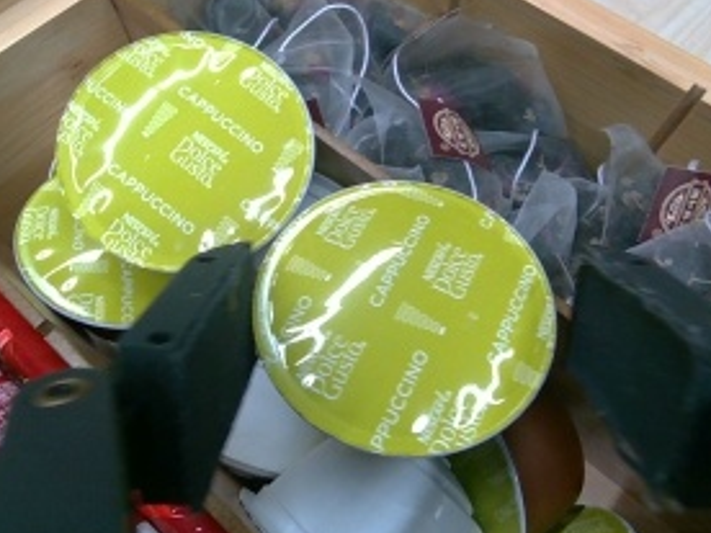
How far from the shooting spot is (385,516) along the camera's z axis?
0.10m

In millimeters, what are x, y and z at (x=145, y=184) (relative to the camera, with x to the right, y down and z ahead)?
(-43, -17, 116)

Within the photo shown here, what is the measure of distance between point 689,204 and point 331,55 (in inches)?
3.98

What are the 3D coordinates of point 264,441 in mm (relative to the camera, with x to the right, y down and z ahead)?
(-21, 40, 128)

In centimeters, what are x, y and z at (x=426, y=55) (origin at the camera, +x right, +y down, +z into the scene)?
(2.0, -5.8, 15.2)

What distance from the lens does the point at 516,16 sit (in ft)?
0.49

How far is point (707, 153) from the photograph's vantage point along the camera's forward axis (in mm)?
139

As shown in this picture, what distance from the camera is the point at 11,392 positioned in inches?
4.50

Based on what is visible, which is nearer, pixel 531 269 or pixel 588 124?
pixel 531 269

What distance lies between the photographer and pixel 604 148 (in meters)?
0.16

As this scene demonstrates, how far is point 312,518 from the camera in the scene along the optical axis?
0.10 metres

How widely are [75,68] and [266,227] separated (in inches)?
3.50

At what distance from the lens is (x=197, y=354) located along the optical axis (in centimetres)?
6.8

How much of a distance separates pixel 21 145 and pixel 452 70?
12.2cm

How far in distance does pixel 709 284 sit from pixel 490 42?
0.260 feet

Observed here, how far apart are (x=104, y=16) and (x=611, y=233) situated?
0.492ft

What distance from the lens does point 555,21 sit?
14.4cm

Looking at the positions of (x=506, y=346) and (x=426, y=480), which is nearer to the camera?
(x=506, y=346)

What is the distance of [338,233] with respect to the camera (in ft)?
0.30

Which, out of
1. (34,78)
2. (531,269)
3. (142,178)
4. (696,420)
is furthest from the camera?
(34,78)

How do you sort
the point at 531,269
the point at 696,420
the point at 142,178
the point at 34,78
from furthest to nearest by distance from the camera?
the point at 34,78 → the point at 142,178 → the point at 531,269 → the point at 696,420

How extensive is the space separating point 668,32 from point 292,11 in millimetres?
176

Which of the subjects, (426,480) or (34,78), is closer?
(426,480)
